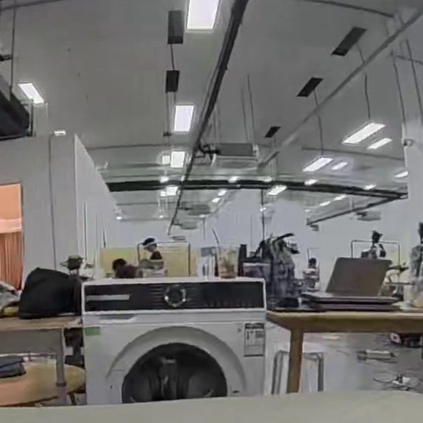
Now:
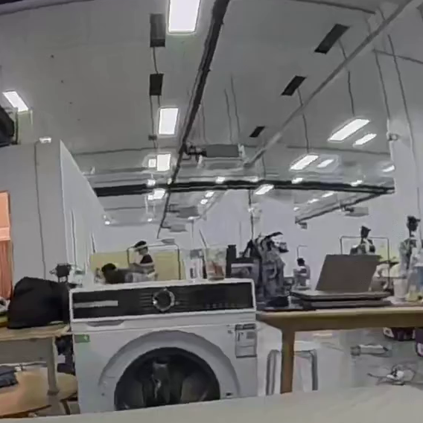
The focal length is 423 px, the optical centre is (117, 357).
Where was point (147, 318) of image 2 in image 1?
[158, 313]
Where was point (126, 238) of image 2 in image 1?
[136, 234]
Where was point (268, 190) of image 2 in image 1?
[281, 190]
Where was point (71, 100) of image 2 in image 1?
[86, 94]
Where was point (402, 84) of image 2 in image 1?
[418, 89]
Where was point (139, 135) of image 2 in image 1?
[154, 131]
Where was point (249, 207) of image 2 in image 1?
[261, 207]
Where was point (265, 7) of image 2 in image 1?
[284, 7]
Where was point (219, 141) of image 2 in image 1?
[234, 140]
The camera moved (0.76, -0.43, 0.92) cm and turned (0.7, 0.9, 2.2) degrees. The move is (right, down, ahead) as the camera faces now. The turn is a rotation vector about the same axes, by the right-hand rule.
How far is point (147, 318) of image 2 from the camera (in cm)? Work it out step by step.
Same point in image 1: (158, 313)
Lens distortion: small
Without the rotation = (158, 313) rotated by (-0.7, -0.9, -2.2) degrees = (150, 317)
Disparity in x = 150 - 147 = 3 px, too small to triangulate
Depth ≈ 128.7 cm
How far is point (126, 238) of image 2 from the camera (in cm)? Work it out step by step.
Same point in image 1: (136, 234)
Lens distortion: small
Without the rotation = (136, 234) rotated by (-0.7, -0.9, -2.2) degrees = (125, 239)
Disparity in x = 125 - 126 = -1 px, too small to triangulate
Depth ≈ 788.3 cm
